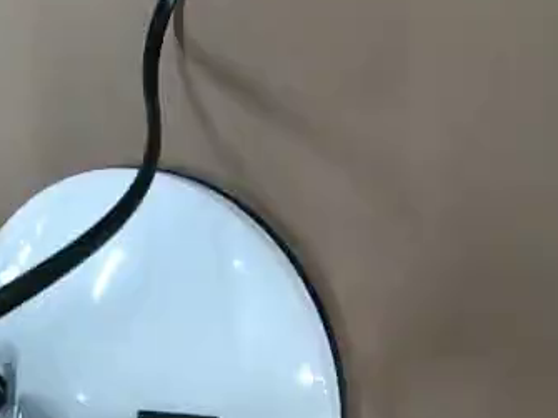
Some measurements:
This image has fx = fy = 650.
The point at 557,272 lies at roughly 6.1 inches from the camera.
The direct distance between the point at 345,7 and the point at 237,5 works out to 1.3 inches.
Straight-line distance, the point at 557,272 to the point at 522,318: 0.5 inches.
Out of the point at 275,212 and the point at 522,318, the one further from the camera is the point at 275,212.
